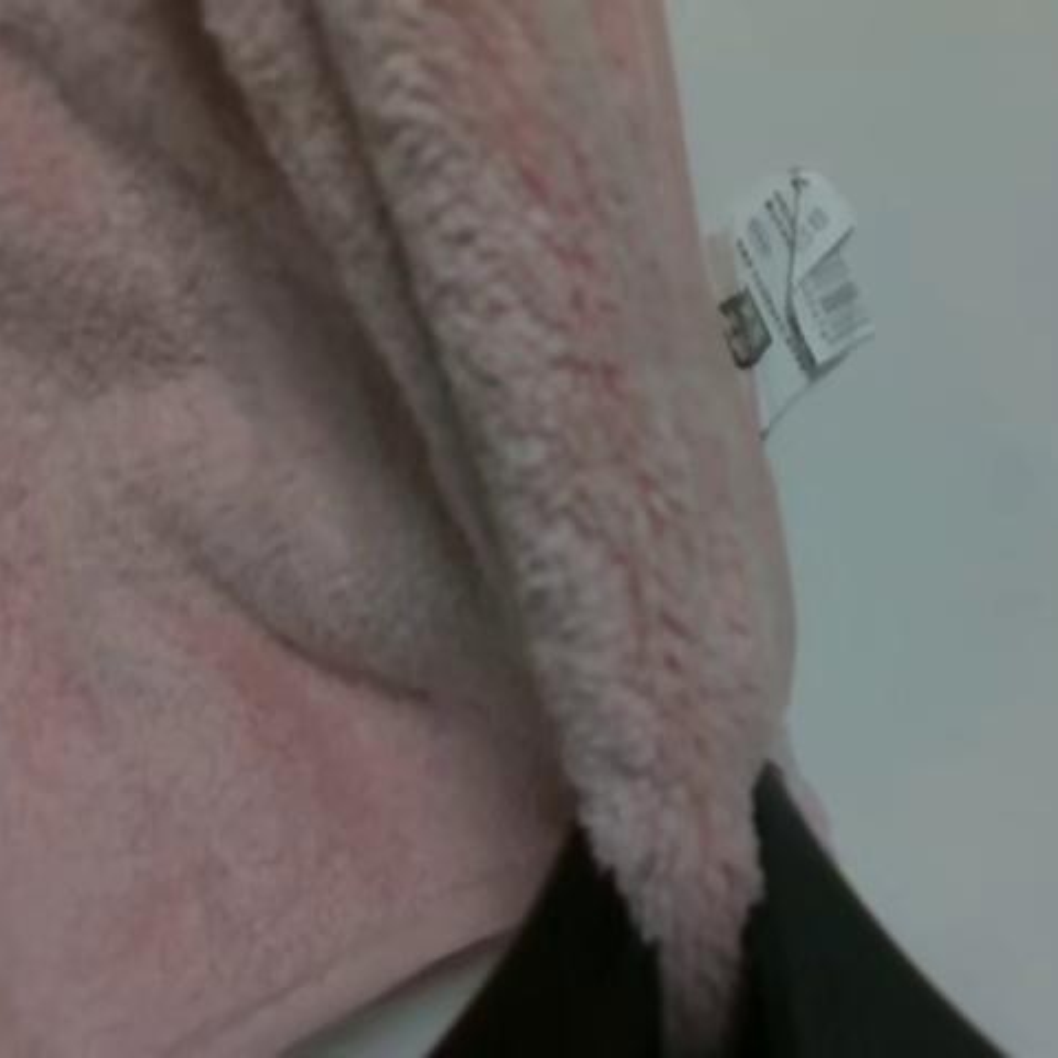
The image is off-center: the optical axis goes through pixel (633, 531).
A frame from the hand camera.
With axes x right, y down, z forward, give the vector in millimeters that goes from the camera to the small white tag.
(23, -34, 197)
